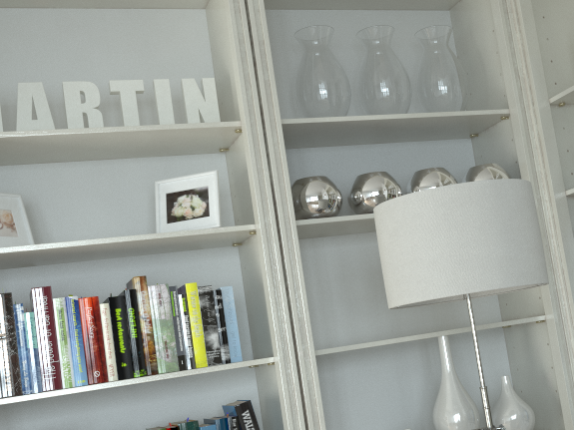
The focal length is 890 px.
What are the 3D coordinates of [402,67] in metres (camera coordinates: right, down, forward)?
(0.41, -0.52, 3.13)

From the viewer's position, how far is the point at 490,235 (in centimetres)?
211

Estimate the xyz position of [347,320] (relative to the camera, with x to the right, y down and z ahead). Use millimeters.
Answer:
(215, 373, 3105)

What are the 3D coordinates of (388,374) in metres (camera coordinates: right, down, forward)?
(0.36, 0.57, 3.11)

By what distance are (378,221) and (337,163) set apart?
0.94m

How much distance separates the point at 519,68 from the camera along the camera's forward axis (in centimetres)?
306

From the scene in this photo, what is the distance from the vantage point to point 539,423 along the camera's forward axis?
10.1 feet

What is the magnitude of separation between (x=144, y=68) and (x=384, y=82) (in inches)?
32.3

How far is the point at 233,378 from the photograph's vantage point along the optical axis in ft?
9.69

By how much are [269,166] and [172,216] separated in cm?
34

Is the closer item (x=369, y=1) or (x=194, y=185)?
(x=194, y=185)

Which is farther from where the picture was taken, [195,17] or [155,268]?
[195,17]

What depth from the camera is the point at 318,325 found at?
10.1 ft

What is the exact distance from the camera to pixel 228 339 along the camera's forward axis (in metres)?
2.69

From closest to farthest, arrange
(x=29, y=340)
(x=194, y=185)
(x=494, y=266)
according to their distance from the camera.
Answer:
(x=494, y=266)
(x=29, y=340)
(x=194, y=185)

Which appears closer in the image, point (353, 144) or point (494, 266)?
point (494, 266)

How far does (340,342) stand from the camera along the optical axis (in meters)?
3.08

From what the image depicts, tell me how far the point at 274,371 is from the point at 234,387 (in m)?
0.25

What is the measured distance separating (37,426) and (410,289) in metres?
1.30

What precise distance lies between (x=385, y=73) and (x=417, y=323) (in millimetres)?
903

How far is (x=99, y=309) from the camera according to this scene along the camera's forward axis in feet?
8.50

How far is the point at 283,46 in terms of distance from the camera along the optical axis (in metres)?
3.24

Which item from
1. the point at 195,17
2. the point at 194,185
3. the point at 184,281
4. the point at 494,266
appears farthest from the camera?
the point at 195,17
